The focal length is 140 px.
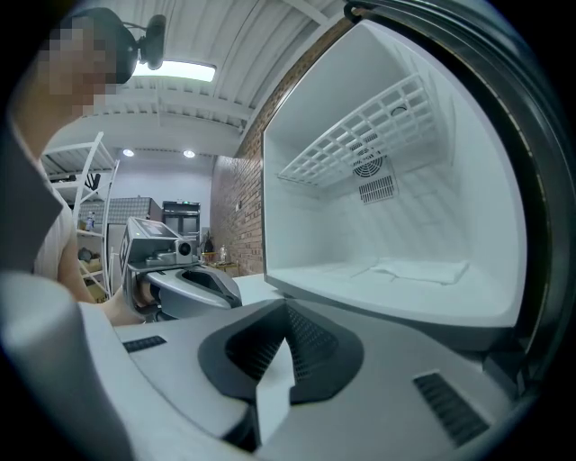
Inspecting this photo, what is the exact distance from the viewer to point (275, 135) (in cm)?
35.6

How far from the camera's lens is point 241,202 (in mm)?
1622

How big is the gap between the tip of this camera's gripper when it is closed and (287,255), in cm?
22.9

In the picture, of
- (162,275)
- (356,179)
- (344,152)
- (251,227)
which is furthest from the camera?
(251,227)

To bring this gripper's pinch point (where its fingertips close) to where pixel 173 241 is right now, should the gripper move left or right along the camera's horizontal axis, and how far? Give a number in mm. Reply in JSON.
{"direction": "left", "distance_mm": 142}

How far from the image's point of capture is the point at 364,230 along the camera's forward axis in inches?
12.40

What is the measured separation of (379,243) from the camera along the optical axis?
282 mm

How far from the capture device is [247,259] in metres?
1.456

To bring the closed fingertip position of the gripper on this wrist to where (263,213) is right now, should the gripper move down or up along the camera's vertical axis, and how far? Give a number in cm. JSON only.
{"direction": "up", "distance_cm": 9.3}

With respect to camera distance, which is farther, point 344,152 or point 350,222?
point 350,222

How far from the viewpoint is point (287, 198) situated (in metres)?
0.359

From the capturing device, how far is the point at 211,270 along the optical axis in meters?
0.158

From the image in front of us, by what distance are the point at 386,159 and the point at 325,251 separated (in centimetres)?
28.9

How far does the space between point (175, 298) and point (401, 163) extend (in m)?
0.418

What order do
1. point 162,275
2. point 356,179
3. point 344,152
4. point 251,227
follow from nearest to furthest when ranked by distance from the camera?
point 162,275 → point 344,152 → point 356,179 → point 251,227

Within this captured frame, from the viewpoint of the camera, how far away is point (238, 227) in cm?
168.7

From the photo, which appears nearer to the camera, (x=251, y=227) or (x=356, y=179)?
(x=356, y=179)

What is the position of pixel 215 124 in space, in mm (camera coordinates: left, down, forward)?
(1137, -1679, 1702)

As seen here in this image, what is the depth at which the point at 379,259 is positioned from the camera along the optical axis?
0.279 m

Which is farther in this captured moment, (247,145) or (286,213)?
(247,145)

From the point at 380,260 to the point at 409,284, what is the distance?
158mm

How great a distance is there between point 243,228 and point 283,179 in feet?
4.259

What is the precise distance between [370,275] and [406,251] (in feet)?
0.390

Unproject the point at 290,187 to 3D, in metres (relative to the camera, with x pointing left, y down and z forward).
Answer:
(-0.008, -0.118, 0.368)

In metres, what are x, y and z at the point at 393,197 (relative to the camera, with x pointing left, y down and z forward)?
(-0.233, -0.072, 0.251)

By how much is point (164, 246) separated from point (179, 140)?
254.1cm

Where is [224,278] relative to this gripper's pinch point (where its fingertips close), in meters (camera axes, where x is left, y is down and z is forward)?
(0.063, 0.001, 0.034)
